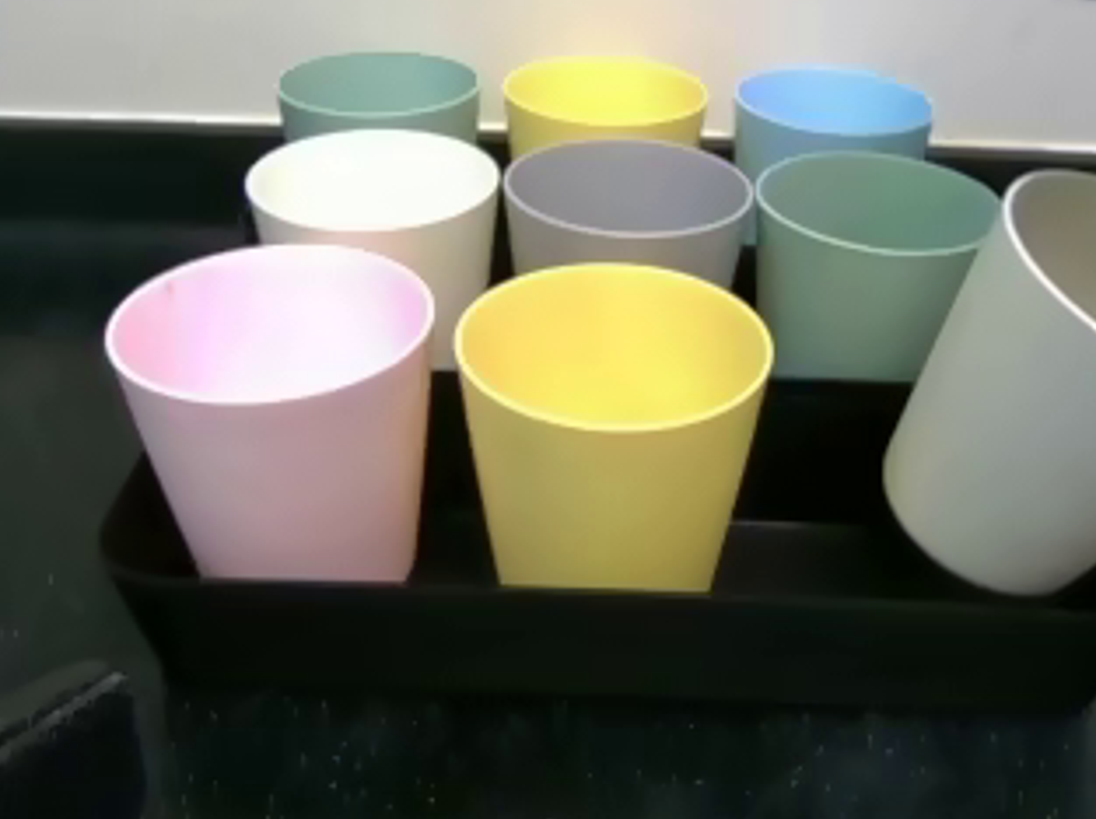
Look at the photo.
Question: In the camera image, which one lacks the other on its right side: the yellow cup @ (618, 355) or the pink cup @ (267, 341)?
Answer: the yellow cup

Question: If the pink cup @ (267, 341)'s image x-coordinate (increasing rightward) were mistakenly reported using the white cup @ (1059, 439)'s, would the value be too small or too large?
Answer: too large

Question: To grab the yellow cup @ (618, 355) from the side while staying clear of the white cup @ (1059, 439), approach from its left or right side, camera's view?
Answer: left

